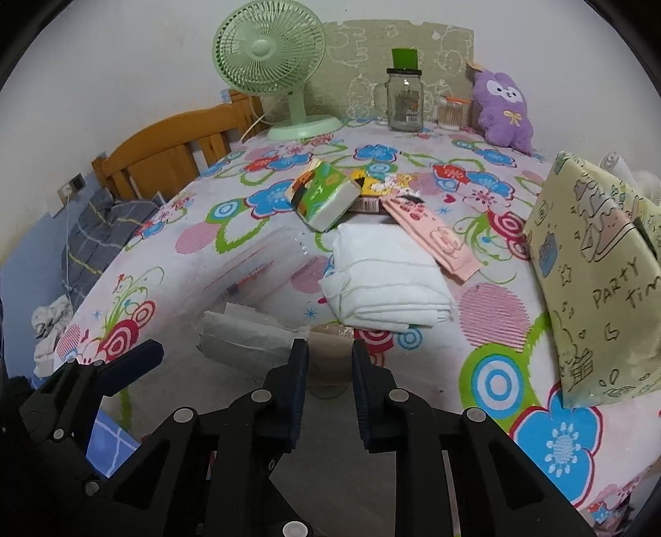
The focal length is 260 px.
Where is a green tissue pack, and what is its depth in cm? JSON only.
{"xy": [326, 198], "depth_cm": 20.4}
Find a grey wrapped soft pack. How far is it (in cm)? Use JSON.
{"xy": [247, 337], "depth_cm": 12.2}
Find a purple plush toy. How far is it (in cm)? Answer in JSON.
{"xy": [501, 110], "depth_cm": 33.5}
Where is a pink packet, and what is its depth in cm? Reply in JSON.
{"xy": [429, 239], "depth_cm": 16.8}
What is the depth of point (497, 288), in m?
0.157
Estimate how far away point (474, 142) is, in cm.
38.6
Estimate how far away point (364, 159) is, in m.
0.333
